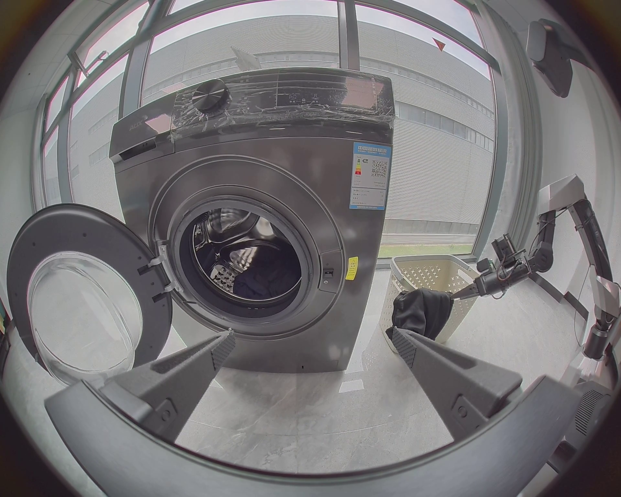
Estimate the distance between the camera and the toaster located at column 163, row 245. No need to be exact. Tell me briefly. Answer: This photo doesn't show any toaster.
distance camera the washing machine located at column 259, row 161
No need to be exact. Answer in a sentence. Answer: From the viewpoint of this photo, the washing machine located at column 259, row 161 is 25 centimeters away.
